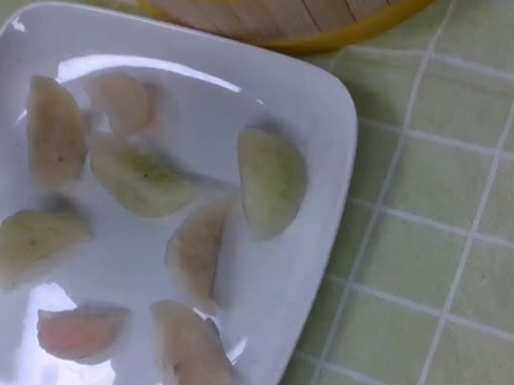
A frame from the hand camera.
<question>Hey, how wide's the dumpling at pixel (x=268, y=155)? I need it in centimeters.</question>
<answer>3.3 cm</answer>
